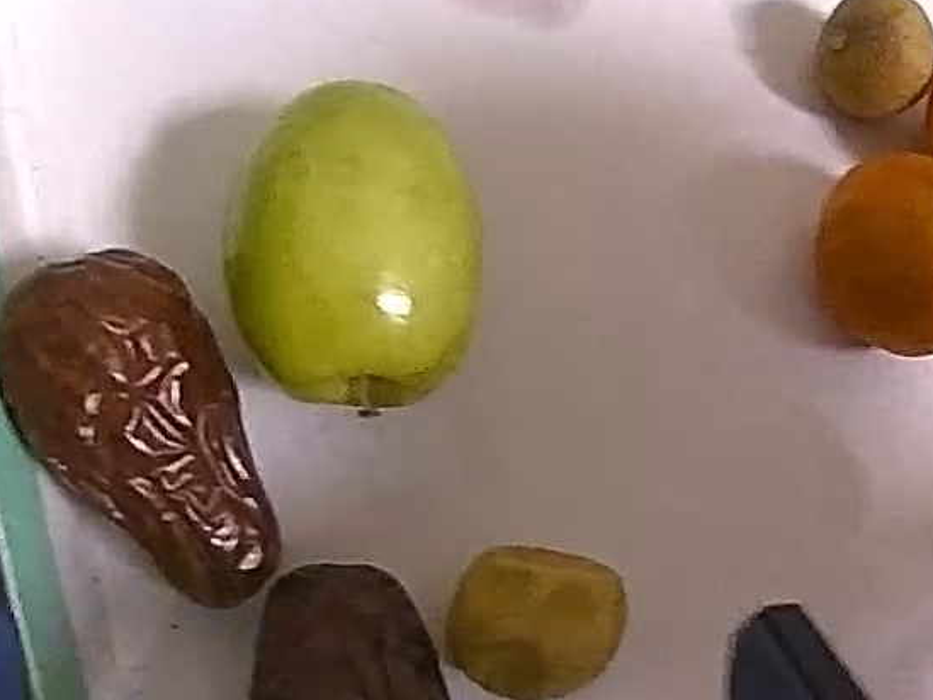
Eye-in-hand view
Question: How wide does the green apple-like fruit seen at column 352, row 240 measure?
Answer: 0.036 m

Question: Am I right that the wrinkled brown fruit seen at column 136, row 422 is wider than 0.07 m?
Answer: No

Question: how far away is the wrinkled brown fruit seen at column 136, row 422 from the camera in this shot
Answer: 0.135 m

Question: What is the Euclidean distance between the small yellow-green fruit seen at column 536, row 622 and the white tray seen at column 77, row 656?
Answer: 0.064 m

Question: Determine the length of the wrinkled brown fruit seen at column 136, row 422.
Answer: 0.055 m

